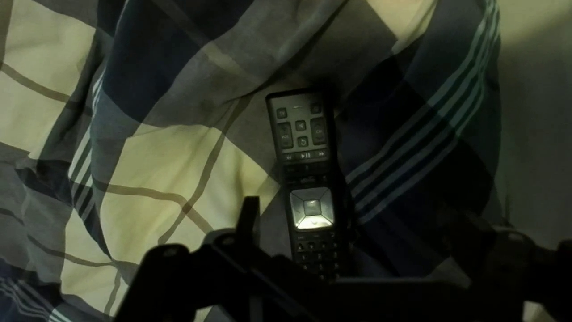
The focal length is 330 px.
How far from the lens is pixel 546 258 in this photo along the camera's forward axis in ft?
0.366

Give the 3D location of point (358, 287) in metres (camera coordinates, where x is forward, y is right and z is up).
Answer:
(0.091, 0.020, -0.035)

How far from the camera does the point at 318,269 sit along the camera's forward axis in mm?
268

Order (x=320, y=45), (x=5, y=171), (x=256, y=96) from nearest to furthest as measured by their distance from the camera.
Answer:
(x=320, y=45), (x=256, y=96), (x=5, y=171)

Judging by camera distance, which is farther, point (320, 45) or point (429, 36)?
point (320, 45)

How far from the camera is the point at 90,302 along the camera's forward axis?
470 millimetres

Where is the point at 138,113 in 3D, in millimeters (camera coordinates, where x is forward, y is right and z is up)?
(238, -108, 36)

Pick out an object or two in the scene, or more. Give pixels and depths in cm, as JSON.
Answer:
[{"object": "plaid blanket", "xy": [188, 156], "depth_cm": 28.4}]

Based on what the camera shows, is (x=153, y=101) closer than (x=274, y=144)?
Yes

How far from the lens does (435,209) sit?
232 mm

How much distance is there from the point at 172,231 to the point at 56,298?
0.339 metres

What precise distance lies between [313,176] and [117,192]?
0.549 ft

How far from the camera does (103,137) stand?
251mm

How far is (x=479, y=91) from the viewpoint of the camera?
0.224m

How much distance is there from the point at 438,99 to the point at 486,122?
2.01 inches

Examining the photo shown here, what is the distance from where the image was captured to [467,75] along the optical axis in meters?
0.215

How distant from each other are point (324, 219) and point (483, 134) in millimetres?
130

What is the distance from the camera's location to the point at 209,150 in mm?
280
